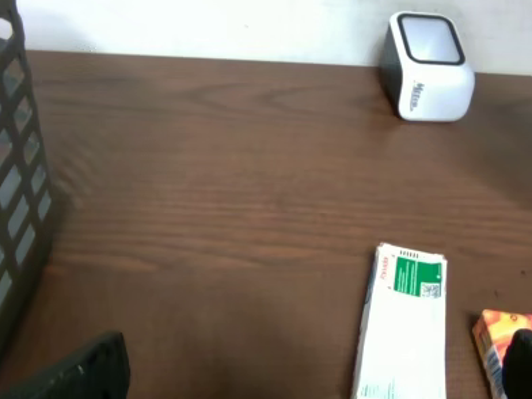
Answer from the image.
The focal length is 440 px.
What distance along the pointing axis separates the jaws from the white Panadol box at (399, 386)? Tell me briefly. Approximately 11.0cm.
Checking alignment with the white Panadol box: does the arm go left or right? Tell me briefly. Right, I think.
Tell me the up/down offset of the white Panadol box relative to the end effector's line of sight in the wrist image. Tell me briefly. Moving 13.8cm down aligns it.
